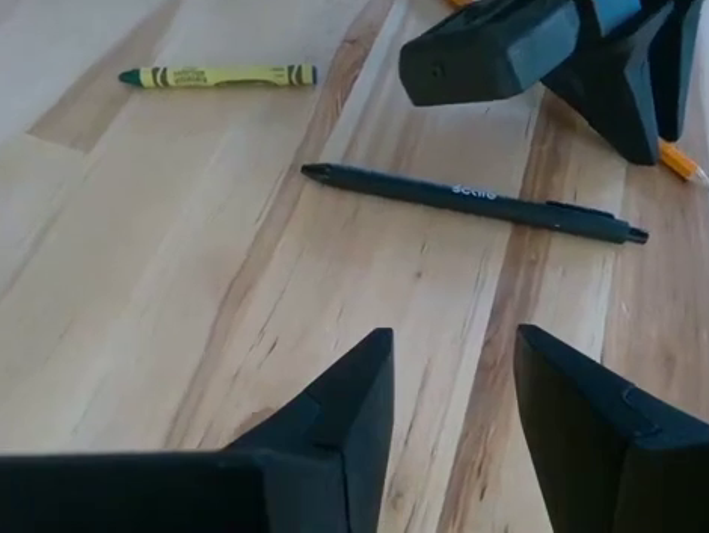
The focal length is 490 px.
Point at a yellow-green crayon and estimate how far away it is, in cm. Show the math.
Pixel: (219, 77)
Edges: (119, 78), (315, 74)
Apparent size = √((315 − 119)² + (78 − 74)²) = 196 px
True size ≈ 8.9 cm
Distance = focal length × true size / apparent size = 490 × 8.9 / 196 = 22.2 cm
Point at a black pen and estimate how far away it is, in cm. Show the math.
Pixel: (472, 198)
Edges: (304, 166), (647, 234)
Apparent size = √((647 − 304)² + (234 − 166)²) = 350 px
True size ≈ 14.6 cm
Distance = focal length × true size / apparent size = 490 × 14.6 / 350 = 20.4 cm
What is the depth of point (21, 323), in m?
0.177
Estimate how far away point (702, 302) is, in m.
0.195
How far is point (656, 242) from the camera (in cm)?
20.6
